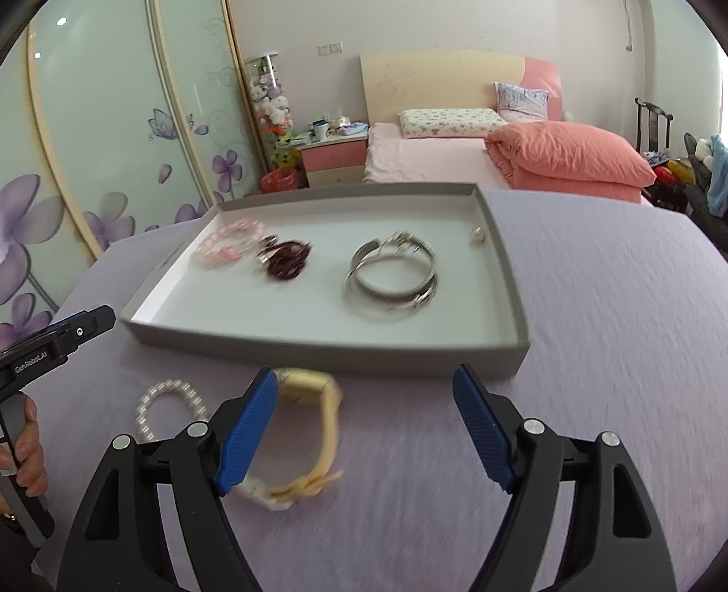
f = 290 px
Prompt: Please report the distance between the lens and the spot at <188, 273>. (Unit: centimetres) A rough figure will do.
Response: About 29 cm from the camera.

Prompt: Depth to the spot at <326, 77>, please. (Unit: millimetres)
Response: I'd estimate 1626 mm.

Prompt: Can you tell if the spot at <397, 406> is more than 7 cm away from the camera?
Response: Yes.

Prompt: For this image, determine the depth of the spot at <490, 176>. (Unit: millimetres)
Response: Depth: 1049 mm.

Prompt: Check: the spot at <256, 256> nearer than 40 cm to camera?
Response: Yes.

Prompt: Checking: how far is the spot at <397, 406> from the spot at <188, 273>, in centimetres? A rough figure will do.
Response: Estimated: 27 cm.

